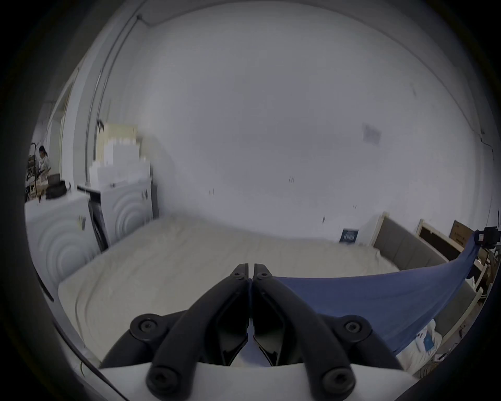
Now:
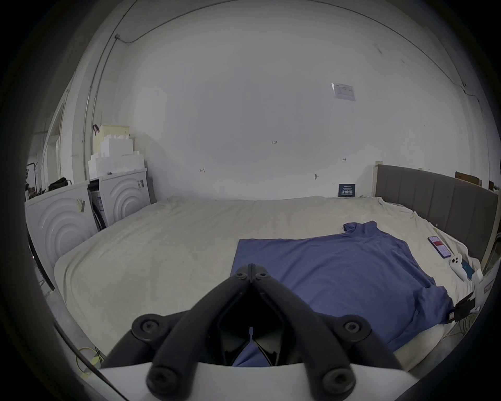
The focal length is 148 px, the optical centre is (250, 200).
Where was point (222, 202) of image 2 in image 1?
[229, 233]
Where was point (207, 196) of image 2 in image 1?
[213, 219]
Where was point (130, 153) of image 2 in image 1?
[135, 161]
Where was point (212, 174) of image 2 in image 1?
[221, 199]
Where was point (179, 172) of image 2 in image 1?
[186, 189]
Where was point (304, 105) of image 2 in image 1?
[329, 146]
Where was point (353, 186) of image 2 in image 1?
[356, 232]
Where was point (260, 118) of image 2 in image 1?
[282, 151]
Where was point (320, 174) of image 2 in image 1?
[327, 218]
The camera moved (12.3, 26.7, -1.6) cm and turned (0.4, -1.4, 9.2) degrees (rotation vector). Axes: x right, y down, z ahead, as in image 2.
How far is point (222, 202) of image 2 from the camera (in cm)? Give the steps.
Same point in image 1: (229, 233)
Lens distortion: small
Without the rotation = (229, 233) rotated by (-0.4, 1.4, -9.2) degrees = (238, 237)
Shift in y = 237 − 202 = 35 px
Pixels from centre = 237 − 200 = 37 px
Depth = (focal length × move down − pixels from centre × move ahead) / shift = (148 × 26.7 − 37 × (-1.6)) / 35 = (3951.6 − (-59.2)) / 35 = 4010.8 / 35 = 114.6 cm
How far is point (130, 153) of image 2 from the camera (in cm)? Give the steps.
Same point in image 1: (135, 161)
Lens distortion: too large to triangulate
Depth by eye ≈ 102.4 cm
